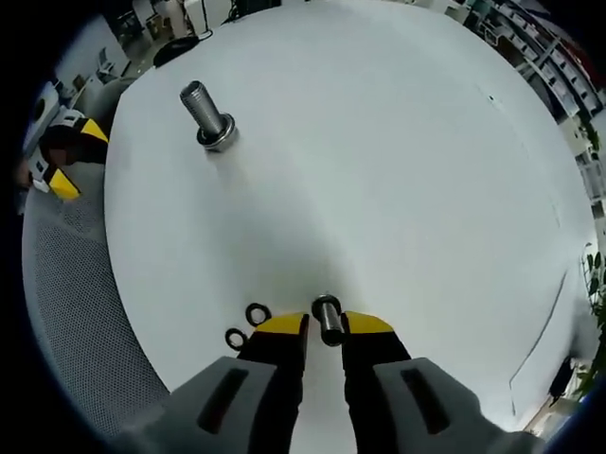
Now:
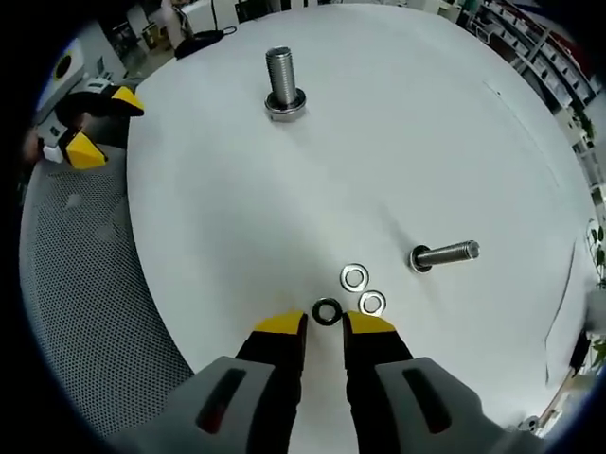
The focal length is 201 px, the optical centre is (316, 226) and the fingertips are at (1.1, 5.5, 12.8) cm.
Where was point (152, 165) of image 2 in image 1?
[122, 188]
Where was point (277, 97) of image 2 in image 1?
[206, 129]
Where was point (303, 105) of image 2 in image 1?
[231, 133]
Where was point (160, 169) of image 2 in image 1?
[127, 193]
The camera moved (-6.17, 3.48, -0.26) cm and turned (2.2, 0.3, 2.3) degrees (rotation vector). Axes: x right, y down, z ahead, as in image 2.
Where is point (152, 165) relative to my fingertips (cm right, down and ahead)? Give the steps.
Same point in image 1: (122, 188)
Lens distortion: too large to triangulate
Estimated depth: about 15.6 cm
Right of the camera: about -17.7 cm
Down from the camera: about -6.5 cm
From the fingertips = (right, down, depth) - fingertips = (-17.7, -6.5, 15.6) - (1.1, 5.5, 12.8) = (-18.8, -12.0, 2.8) cm
Between the fingers? no
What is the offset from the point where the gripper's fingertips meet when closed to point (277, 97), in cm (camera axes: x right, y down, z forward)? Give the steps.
Same point in image 1: (206, 129)
Lens distortion: too large to triangulate
Estimated depth: about 13.8 cm
Right of the camera: about -3.1 cm
Down from the camera: about -10.5 cm
From the fingertips = (right, down, depth) - fingertips = (-3.1, -10.5, 13.8) - (1.1, 5.5, 12.8) = (-4.2, -16.0, 1.0) cm
Between the fingers? no
